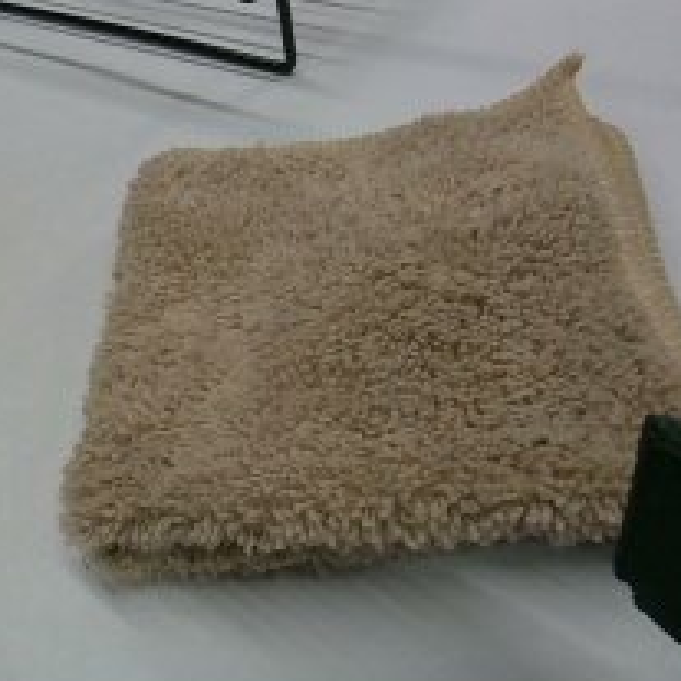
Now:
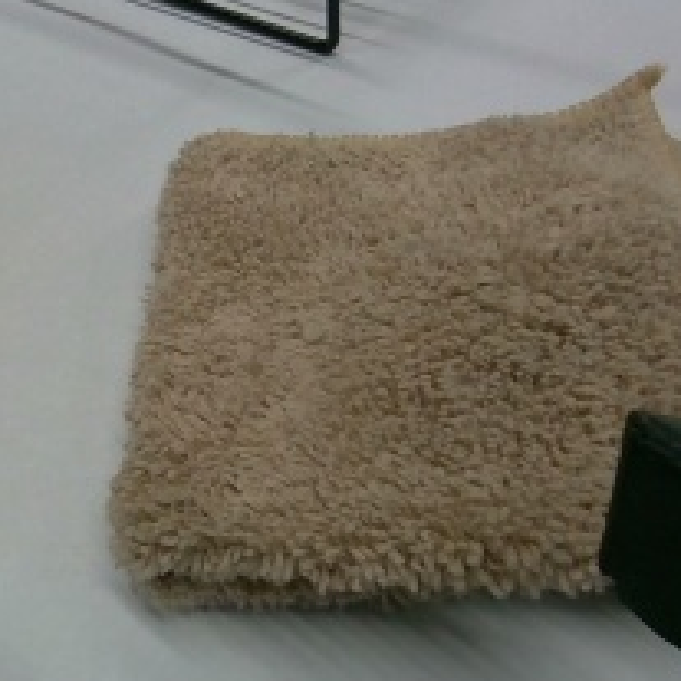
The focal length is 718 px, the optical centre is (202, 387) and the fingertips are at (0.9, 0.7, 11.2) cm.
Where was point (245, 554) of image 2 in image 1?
[175, 521]
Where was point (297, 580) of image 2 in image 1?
[229, 545]
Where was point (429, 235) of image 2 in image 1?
[360, 225]
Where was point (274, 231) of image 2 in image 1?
[221, 235]
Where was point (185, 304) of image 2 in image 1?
[139, 305]
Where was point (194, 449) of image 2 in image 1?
[138, 432]
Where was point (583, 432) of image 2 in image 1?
[499, 394]
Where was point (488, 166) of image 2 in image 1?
[419, 159]
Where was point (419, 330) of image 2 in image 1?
[343, 310]
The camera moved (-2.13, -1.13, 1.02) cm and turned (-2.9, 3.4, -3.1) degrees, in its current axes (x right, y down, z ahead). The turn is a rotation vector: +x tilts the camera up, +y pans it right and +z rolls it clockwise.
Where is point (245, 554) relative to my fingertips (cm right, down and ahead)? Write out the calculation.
Match in image 1: (175, 521)
Lens distortion: small
With the camera's turn undone = (175, 521) rotated by (2.9, -3.4, 3.1) degrees = (126, 481)
Shift in x = 126 - 245 = -119 px
Pixels from centre = 126 - 202 = -76 px
Depth = (focal length * move right - pixels from centre * move ahead) / shift = (718 * (-2.13) - (-76) * 1.02) / (-119) = (-1529.34 - (-77.52)) / (-119) = -1451.82 / (-119) = 12.2 cm
Right of the camera = (x - centre x) * depth / focal length = (245 - 202) * 12.2 / 718 = 0.7 cm
Down from the camera = (y - centre y) * depth / focal length = (554 - 387) * 12.2 / 718 = 2.8 cm
Offset = (right, down, depth) - fingertips = (0.7, 2.8, 12.2) - (0.9, 0.7, 11.2) = (-0.2, 2.1, 1.0) cm
Between the fingers? no
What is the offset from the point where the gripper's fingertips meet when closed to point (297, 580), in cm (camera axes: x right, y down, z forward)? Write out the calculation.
Match in image 1: (229, 545)
Lens distortion: small
With the camera's turn undone = (229, 545) rotated by (2.9, -3.4, 3.1) degrees = (179, 507)
Shift in x = 179 - 297 = -118 px
Pixels from centre = 179 - 202 = -23 px
Depth = (focal length * move right - pixels from centre * move ahead) / shift = (718 * (-2.13) - (-23) * 1.02) / (-118) = (-1529.34 - (-23.46)) / (-118) = -1505.88 / (-118) = 12.8 cm
Right of the camera = (x - centre x) * depth / focal length = (297 - 202) * 12.8 / 718 = 1.7 cm
Down from the camera = (y - centre y) * depth / focal length = (580 - 387) * 12.8 / 718 = 3.4 cm
Offset = (right, down, depth) - fingertips = (1.7, 3.4, 12.8) - (0.9, 0.7, 11.2) = (0.8, 2.7, 1.6) cm
Between the fingers? no
